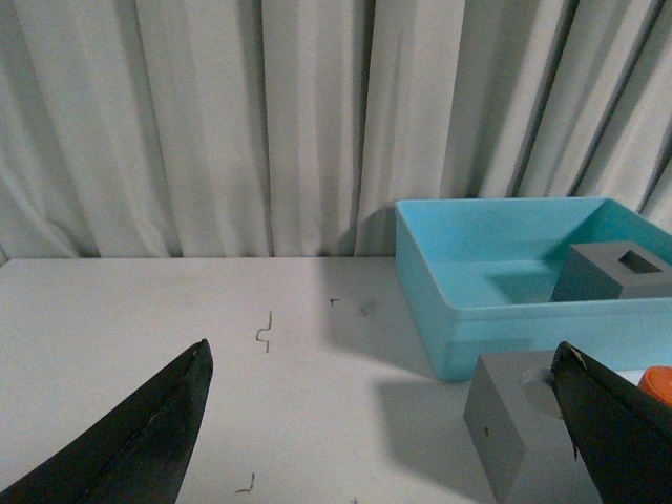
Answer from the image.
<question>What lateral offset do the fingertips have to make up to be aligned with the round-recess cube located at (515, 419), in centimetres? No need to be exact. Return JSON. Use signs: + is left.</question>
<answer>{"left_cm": -12}</answer>
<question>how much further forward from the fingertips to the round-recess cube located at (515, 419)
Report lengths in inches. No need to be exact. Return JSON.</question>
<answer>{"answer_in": 5}</answer>
